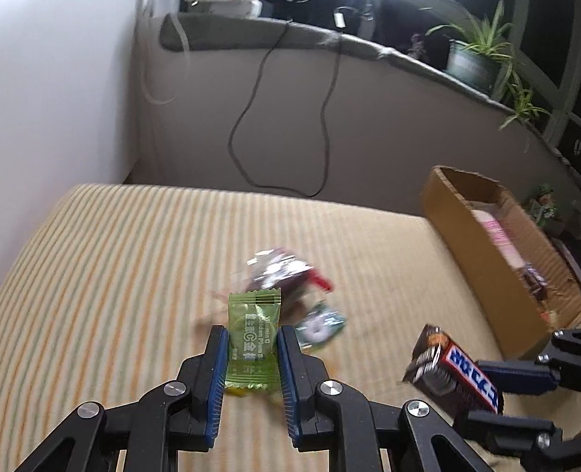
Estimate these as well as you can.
What is the distance between the spot at (26, 407) and the green candy sachet at pixel (254, 340), measured point to point? Roughly is fine. Say it as you would aloud. sixteen centimetres
Which is nearest the camera out of the striped mattress at pixel (95, 277) and the spot at (313, 79)? the striped mattress at pixel (95, 277)
Depth estimate for the spot at (196, 97), please. Roughly is fine. Say it as you would aloud. forty-nine centimetres
Distance of the green candy sachet at pixel (254, 340) from the lens? Roughly is fine. Say it as you would aloud. twelve centimetres
Estimate depth: the spot at (61, 199). Roughly is fine. Say it as you would aloud. twenty-four centimetres
what depth is the spot at (45, 131) at
Roughly is fine. Say it as you would aloud. twenty-two centimetres
